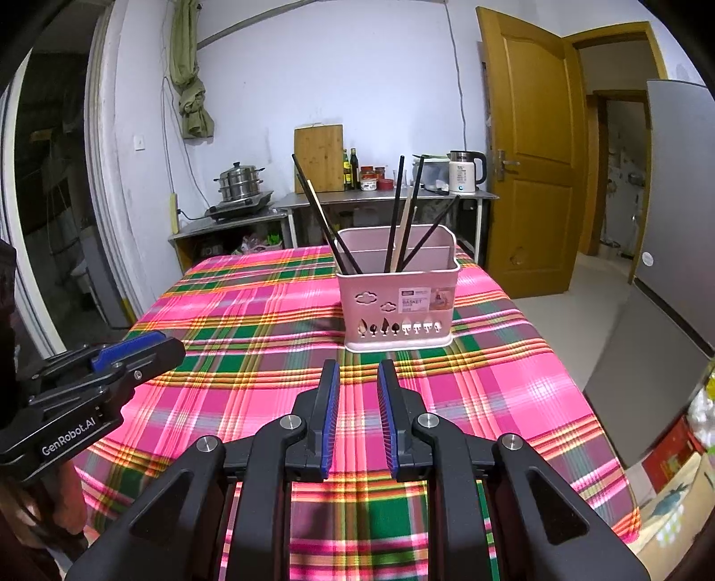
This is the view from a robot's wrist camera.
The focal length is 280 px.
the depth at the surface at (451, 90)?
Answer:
132.4 centimetres
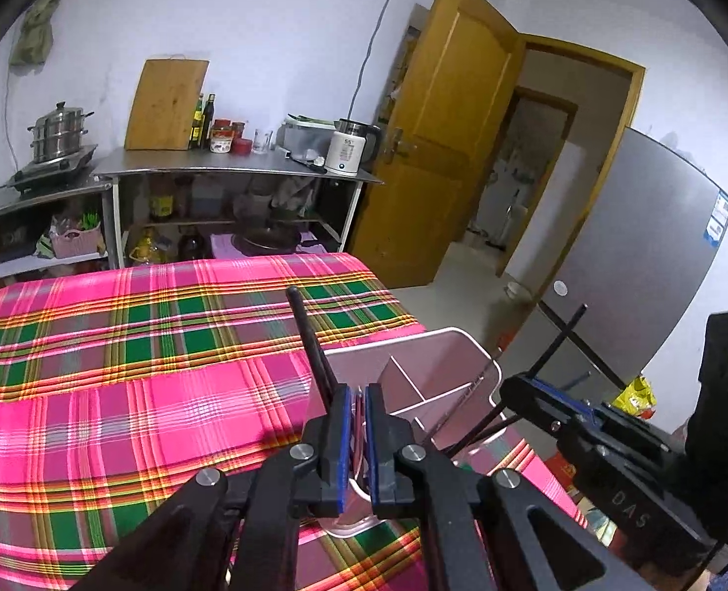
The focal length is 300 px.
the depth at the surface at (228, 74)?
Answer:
100.9 centimetres
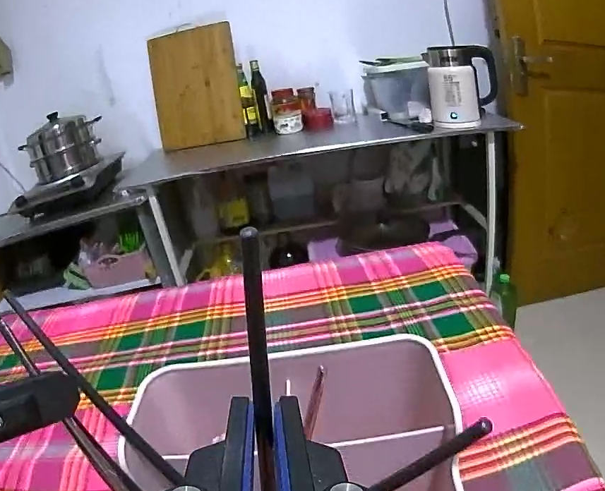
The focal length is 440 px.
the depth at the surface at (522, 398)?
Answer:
31.1 centimetres
